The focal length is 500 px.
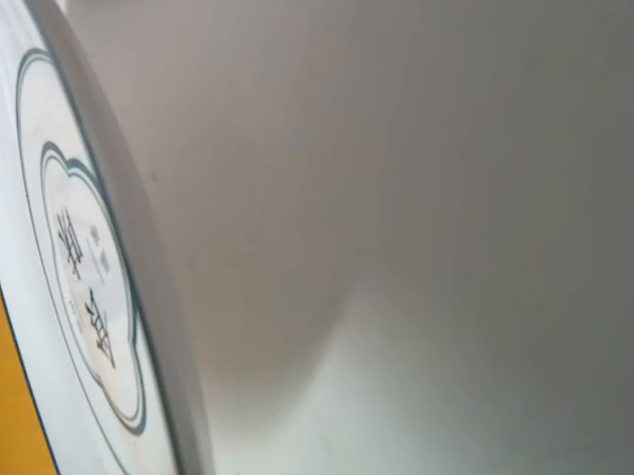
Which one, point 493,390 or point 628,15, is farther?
point 493,390

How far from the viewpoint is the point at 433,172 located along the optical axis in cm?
9.5

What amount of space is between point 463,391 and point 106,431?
4.26 inches

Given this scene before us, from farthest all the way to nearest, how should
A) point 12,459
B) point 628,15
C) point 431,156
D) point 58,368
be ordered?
1. point 12,459
2. point 58,368
3. point 431,156
4. point 628,15

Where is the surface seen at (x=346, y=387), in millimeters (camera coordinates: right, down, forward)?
(6, 33, 122)

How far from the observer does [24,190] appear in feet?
0.44

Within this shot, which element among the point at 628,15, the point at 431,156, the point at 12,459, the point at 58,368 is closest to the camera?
the point at 628,15

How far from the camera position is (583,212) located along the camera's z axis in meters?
0.08

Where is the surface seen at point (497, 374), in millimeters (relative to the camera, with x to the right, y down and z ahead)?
(29, 22, 94)

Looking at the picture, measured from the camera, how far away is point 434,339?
0.334 ft

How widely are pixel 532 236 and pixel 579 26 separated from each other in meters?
0.03

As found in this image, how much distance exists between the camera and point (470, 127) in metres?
0.09

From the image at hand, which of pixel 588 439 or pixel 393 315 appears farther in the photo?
pixel 393 315

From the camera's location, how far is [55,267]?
14.1 cm

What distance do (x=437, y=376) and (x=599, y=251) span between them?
3.7 centimetres

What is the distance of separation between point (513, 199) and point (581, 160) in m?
0.01

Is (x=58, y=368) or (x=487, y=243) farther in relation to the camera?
(x=58, y=368)

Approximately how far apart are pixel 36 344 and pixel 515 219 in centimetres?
17.3

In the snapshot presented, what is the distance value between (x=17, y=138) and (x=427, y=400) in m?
0.12

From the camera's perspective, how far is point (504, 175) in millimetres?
86

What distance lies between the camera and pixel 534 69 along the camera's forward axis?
80mm

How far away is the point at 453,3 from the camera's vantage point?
0.09m

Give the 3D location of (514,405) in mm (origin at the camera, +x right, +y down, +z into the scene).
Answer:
(32, 26, 93)
